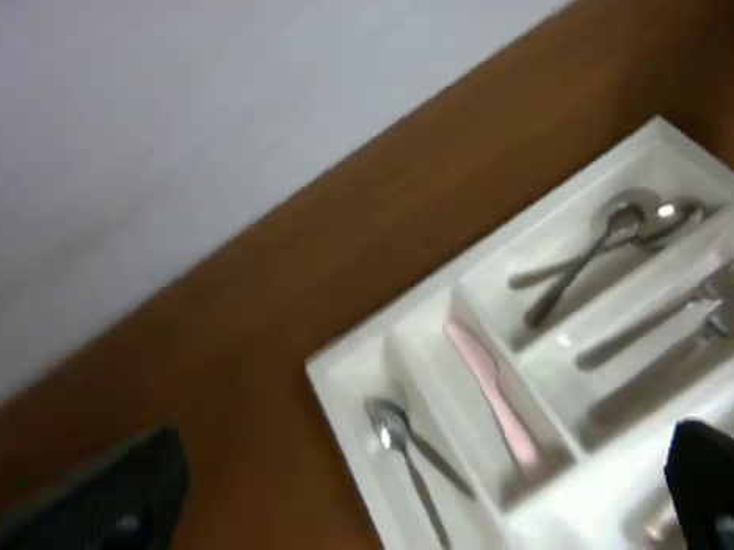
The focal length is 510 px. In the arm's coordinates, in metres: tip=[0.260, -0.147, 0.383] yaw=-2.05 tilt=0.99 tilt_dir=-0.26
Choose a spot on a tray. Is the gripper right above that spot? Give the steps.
Tray: at (581, 508)
Where the gripper would land: (577, 522)
Gap right in the picture: about 0.005 m
Gap up in the picture: about 0.009 m
Picture right, in the arm's axes = (cos(yaw), sin(yaw)) = (cos(-2.05), sin(-2.05)) = (-0.461, -0.887)
Picture up, in the arm's axes = (-sin(yaw), cos(yaw)) = (0.887, -0.461)
Move = gap right * picture right + gap up * picture up = 0.005 * (-0.461, -0.887) + 0.009 * (0.887, -0.461) = (0.006, -0.009) m
Target = tip + move = (0.260, -0.147) + (0.006, -0.009) = (0.266, -0.156) m
Length of the move = sqrt(0.006^2 + (-0.009)^2) = 0.011 m
Lined up (within 0.02 m)? 0.011 < 0.02, so yes
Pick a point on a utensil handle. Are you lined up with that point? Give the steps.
Utensil handle: at (606, 348)
Where the gripper would land: (577, 522)
Gap right in the picture: about 0.044 m
Gap up in the picture: about 0.143 m
Picture right, in the arm's axes = (cos(yaw), sin(yaw)) = (cos(-2.05), sin(-2.05)) = (-0.461, -0.887)
Picture up, in the arm's axes = (-sin(yaw), cos(yaw)) = (0.887, -0.461)
Move = gap right * picture right + gap up * picture up = 0.044 * (-0.461, -0.887) + 0.143 * (0.887, -0.461) = (0.107, -0.105) m
Target = tip + move = (0.260, -0.147) + (0.107, -0.105) = (0.367, -0.252) m
Length of the move = sqrt(0.107^2 + (-0.105)^2) = 0.150 m
Lined up (within 0.02 m)? 0.150 >= 0.02, so no
